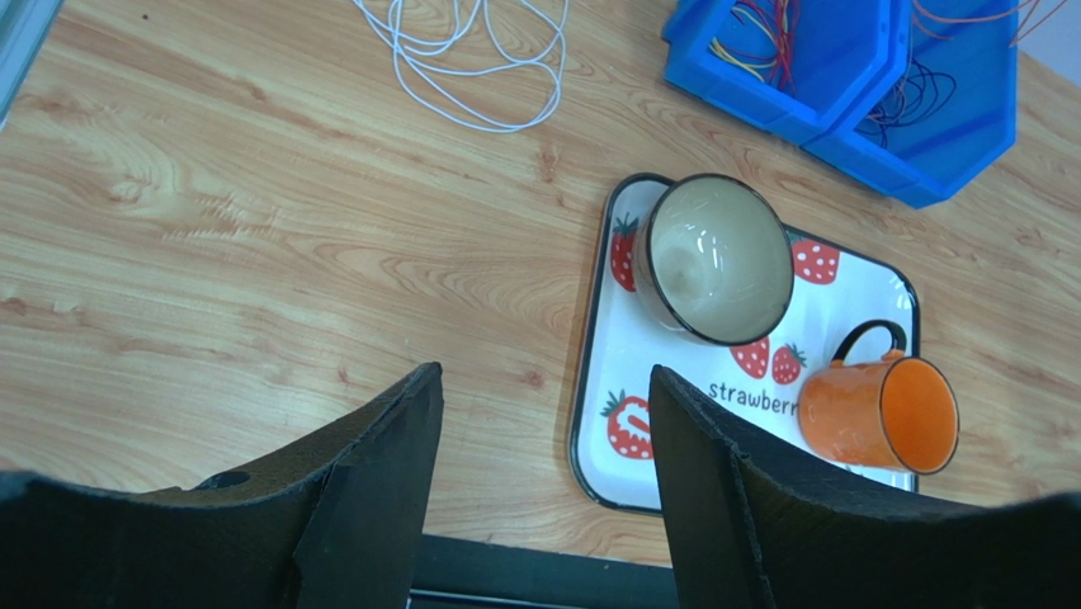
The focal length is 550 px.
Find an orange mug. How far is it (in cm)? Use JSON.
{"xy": [879, 421], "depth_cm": 40.2}
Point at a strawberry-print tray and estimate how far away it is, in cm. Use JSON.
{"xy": [628, 343], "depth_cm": 43.1}
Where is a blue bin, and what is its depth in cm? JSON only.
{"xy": [839, 57], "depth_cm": 47.5}
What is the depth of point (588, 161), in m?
0.450
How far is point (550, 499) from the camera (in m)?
0.391
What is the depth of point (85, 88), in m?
0.328
